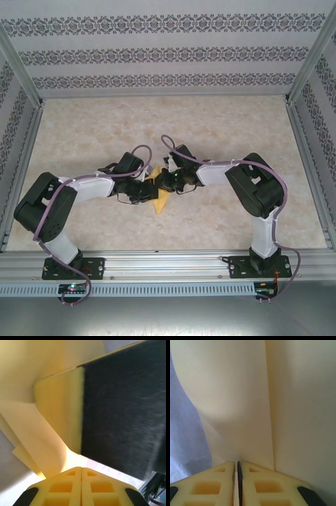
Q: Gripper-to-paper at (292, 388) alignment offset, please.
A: Right by 2.0 cm, up by 5.2 cm
